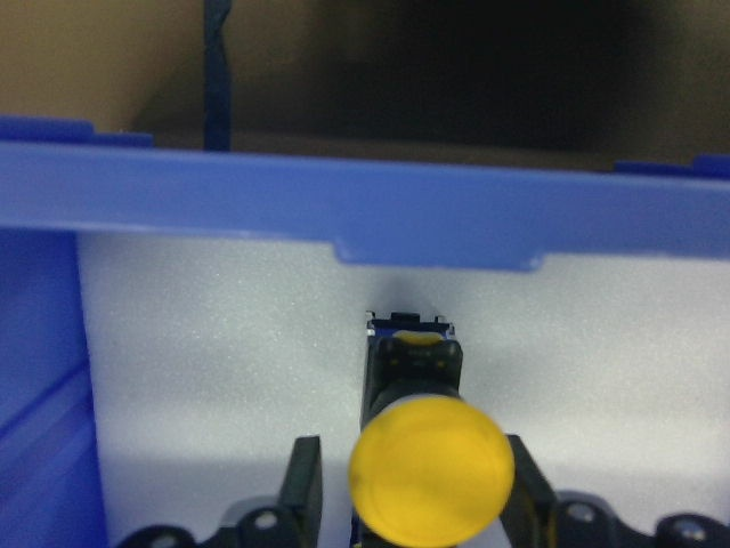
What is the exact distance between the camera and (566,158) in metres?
0.209

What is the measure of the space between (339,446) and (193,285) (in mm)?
82

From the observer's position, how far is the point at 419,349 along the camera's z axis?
0.155 meters

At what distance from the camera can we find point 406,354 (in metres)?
0.156

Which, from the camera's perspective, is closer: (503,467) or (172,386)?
(503,467)

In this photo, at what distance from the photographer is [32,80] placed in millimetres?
199

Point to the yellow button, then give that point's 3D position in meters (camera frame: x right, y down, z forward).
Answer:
[431,473], at (0.015, 0.047, 0.124)

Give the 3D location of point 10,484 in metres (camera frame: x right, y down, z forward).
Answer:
(-0.106, 0.062, 0.156)

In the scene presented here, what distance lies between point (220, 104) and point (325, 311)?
8.9 cm

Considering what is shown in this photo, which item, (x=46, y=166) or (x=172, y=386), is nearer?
(x=46, y=166)

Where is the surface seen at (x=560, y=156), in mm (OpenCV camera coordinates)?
(76, -46, 209)

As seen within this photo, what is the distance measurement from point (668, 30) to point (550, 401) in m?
0.146

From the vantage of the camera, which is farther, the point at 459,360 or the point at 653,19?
the point at 653,19

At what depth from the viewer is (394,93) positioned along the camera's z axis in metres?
0.202

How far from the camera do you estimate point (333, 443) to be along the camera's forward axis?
0.205 m

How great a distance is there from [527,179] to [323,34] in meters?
0.150

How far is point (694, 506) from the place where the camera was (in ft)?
0.701

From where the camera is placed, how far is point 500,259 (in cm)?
7.6
